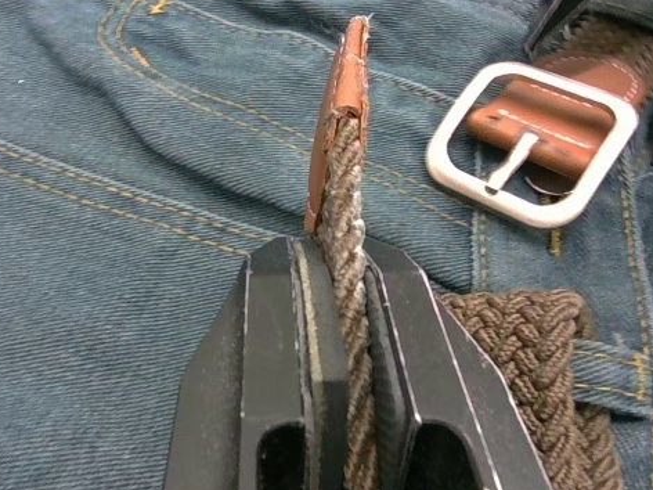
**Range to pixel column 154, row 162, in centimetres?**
15.3 centimeters.

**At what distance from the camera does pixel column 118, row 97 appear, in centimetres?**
16.3 centimeters.

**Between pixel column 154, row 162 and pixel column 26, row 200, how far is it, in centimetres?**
3.6 centimeters.

